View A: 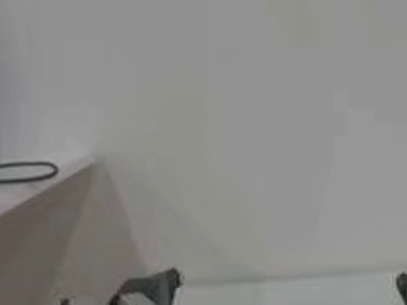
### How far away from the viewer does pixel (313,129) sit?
72.3 centimetres

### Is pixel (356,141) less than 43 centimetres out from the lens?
no

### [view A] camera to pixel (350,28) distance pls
69.3 centimetres

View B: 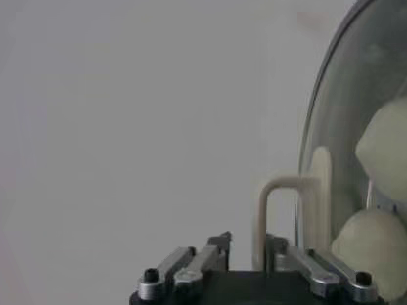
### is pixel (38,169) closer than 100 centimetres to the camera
yes

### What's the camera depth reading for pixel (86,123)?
57.8 centimetres

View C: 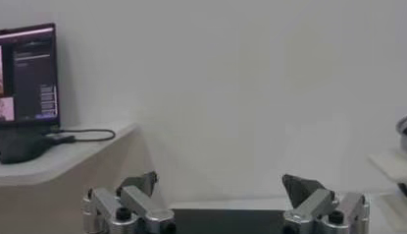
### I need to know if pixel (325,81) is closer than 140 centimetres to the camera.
yes

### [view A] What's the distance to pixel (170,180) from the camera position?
77.5 centimetres

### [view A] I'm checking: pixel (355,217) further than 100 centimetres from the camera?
no

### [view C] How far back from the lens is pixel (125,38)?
76.2 centimetres

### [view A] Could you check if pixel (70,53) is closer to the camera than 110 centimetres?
yes

